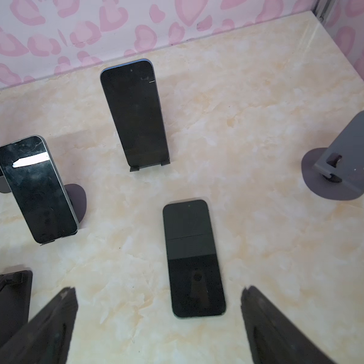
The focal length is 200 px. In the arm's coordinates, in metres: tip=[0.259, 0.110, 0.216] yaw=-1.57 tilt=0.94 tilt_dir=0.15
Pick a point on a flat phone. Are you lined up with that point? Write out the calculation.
Flat phone: pixel (193, 258)
Where the gripper would land if it went straight down: (184, 293)
Offset right in the image ≈ 0.016 m
Offset up in the image ≈ 0.041 m
Image right, in the arm's axes = (cos(yaw), sin(yaw)) = (cos(-1.57), sin(-1.57)) = (0.001, -1.000)
Image up, in the arm's axes = (-sin(yaw), cos(yaw)) = (1.000, 0.001)
Move = offset right * image right + offset up * image up = 0.016 * (0.001, -1.000) + 0.041 * (1.000, 0.001) = (0.041, -0.016) m
New position = tip + move = (0.259, 0.110) + (0.041, -0.016) = (0.300, 0.094) m
Distance to move = sqrt(0.041^2 + (-0.016)^2) = 0.044 m
Lined up (within 0.02 m)? 0.044 >= 0.02, so no
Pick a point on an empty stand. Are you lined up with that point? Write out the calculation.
Empty stand: pixel (359, 151)
Where the gripper would land if it went straight down: (184, 293)
Offset right in the image ≈ 0.222 m
Offset up in the image ≈ 0.143 m
Image right, in the arm's axes = (cos(yaw), sin(yaw)) = (cos(-1.57), sin(-1.57)) = (0.001, -1.000)
Image up, in the arm's axes = (-sin(yaw), cos(yaw)) = (1.000, 0.001)
Move = offset right * image right + offset up * image up = 0.222 * (0.001, -1.000) + 0.143 * (1.000, 0.001) = (0.143, -0.222) m
New position = tip + move = (0.259, 0.110) + (0.143, -0.222) = (0.402, -0.112) m
Distance to move = sqrt(0.143^2 + (-0.222)^2) = 0.264 m
Lined up (within 0.02 m)? 0.264 >= 0.02, so no
